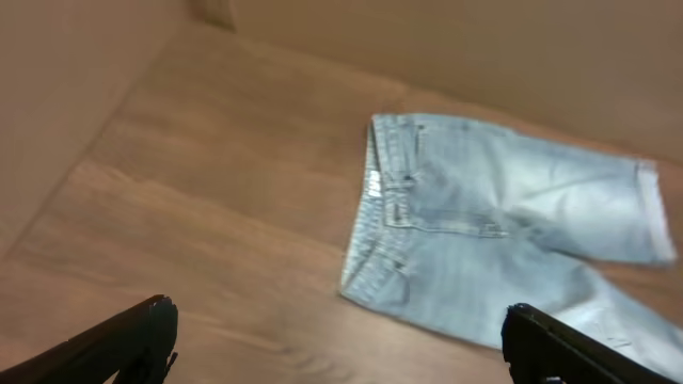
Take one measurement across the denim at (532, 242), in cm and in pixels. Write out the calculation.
Actual size ~ 49.6 cm
Opposite edges: (358, 210), (648, 264)
Size in pixels = sqrt((648 - 358)**2 + (264 - 210)**2) = 295 px
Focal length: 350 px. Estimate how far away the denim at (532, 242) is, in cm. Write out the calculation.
Depth = focal length * actual size / size in pixels = 350 * 49.6 / 295 = 58.8 cm
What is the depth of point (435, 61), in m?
0.64
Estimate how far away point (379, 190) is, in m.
0.61
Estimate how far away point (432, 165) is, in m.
0.62
